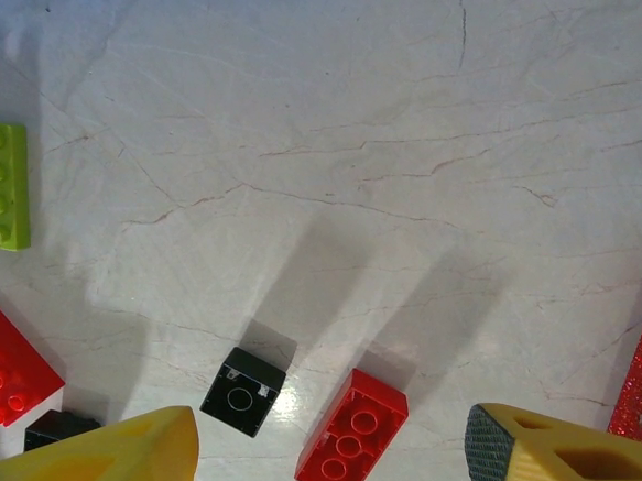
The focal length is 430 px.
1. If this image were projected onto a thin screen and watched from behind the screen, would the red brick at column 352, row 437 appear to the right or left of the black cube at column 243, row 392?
left
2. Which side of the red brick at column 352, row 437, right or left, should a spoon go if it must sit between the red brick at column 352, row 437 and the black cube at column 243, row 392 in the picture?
left
